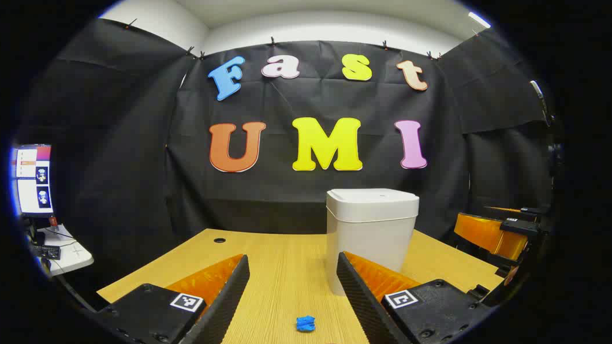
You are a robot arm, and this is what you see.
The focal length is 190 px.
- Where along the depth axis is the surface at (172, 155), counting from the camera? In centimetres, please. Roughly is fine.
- Approximately 77 cm.
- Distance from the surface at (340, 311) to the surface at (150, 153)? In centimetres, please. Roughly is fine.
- Approximately 102 cm.
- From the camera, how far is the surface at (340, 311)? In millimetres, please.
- Approximately 275 mm.
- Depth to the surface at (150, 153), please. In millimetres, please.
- Approximately 661 mm.
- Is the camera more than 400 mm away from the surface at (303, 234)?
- Yes.
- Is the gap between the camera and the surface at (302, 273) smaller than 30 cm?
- No.
